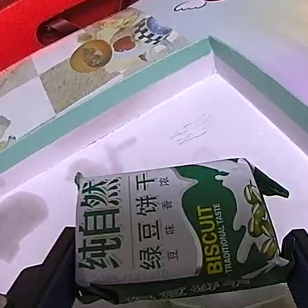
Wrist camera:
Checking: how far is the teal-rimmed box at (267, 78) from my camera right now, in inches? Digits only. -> 7.6
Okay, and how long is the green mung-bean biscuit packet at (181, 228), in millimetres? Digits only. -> 60
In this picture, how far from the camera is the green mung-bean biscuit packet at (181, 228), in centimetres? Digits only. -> 10.4
